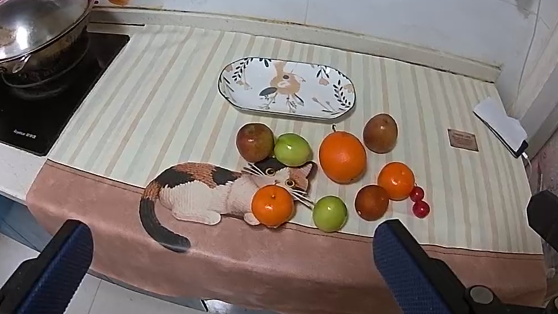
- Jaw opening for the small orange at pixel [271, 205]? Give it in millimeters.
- It measures about 60 mm.
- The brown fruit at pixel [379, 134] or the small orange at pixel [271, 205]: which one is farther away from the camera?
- The brown fruit lies farther out.
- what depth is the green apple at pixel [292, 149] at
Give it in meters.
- 0.554 m, roughly.
